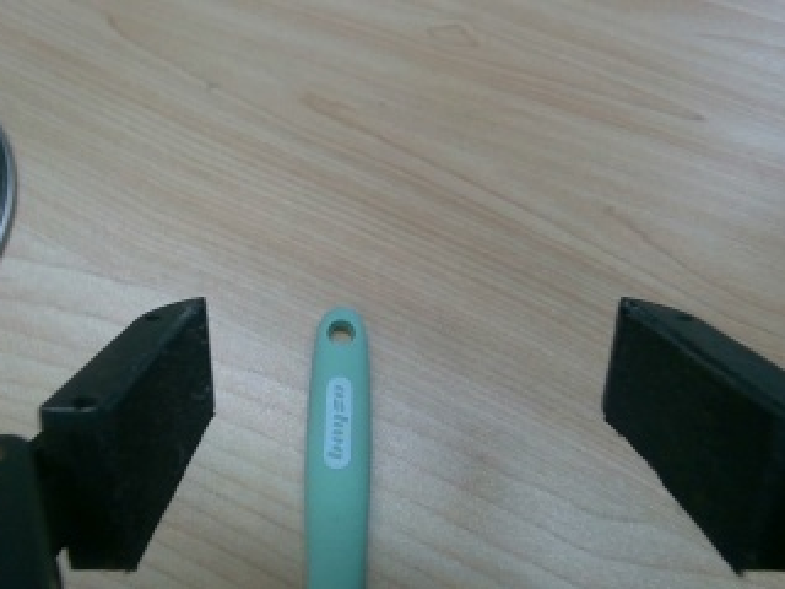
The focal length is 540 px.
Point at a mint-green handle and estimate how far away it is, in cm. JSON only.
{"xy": [337, 450], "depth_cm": 14.0}
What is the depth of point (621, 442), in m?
0.153
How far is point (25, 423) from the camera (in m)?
0.150
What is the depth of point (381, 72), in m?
0.208
